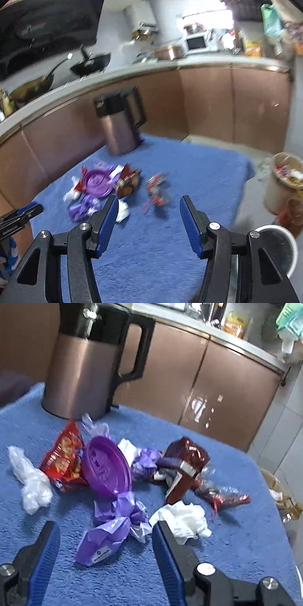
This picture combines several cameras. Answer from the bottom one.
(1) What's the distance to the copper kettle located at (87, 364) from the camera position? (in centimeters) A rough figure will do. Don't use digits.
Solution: thirty-nine centimetres
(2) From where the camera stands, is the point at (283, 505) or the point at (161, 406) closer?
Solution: the point at (283, 505)
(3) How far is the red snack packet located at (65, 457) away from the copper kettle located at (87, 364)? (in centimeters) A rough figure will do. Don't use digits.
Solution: twenty-two centimetres
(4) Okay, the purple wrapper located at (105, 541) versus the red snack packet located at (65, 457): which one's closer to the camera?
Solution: the purple wrapper
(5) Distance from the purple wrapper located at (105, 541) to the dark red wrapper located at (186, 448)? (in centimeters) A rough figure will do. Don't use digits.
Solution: seventeen centimetres
